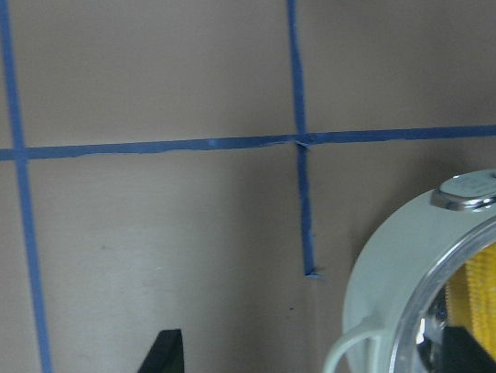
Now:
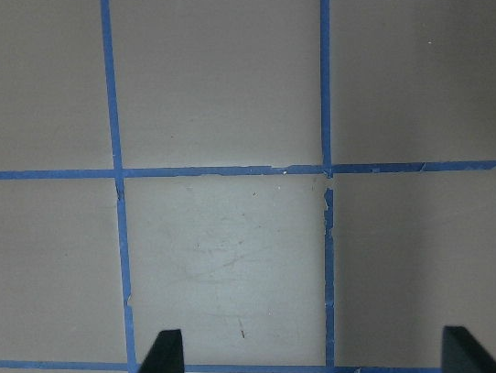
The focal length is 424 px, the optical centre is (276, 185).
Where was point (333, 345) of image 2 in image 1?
out of view
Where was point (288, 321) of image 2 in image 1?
out of view
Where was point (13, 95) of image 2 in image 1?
out of view
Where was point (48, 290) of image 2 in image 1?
out of view
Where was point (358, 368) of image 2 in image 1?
out of view
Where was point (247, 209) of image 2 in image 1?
out of view
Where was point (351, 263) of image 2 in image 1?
out of view
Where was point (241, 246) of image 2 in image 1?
out of view
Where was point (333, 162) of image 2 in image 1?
out of view
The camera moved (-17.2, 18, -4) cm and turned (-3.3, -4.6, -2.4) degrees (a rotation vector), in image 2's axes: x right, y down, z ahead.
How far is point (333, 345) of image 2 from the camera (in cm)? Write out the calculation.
Match in image 1: out of view, so can't triangulate
Estimated depth ≈ 49.8 cm
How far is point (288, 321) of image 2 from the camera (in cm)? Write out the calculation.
Match in image 1: out of view, so can't triangulate
Estimated depth ≈ 49.7 cm
